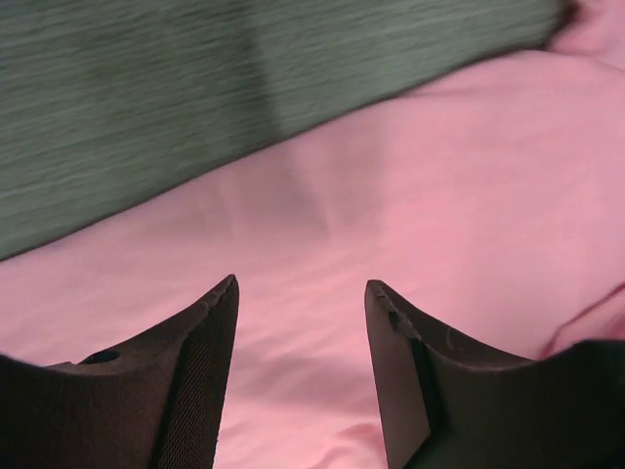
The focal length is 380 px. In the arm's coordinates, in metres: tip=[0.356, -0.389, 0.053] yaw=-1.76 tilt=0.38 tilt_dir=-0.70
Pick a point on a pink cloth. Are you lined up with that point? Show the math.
Pink cloth: pixel (470, 191)
Spot straight below the gripper: (291, 239)
Gap right in the image ≈ 0.084 m
Gap up in the image ≈ 0.020 m
Image right, in the arm's axes = (cos(yaw), sin(yaw)) = (cos(-1.76), sin(-1.76)) = (-0.188, -0.982)
Image up, in the arm's axes = (-sin(yaw), cos(yaw)) = (0.982, -0.188)
Move = gap right × image right + gap up × image up = 0.084 × (-0.188, -0.982) + 0.020 × (0.982, -0.188) = (0.004, -0.086) m
Target = tip + move = (0.356, -0.389) + (0.004, -0.086) = (0.360, -0.475) m
Distance to move = √(0.004² + (-0.086)²) = 0.086 m
Lined up (within 0.02 m)? 0.086 ≥ 0.02, so no
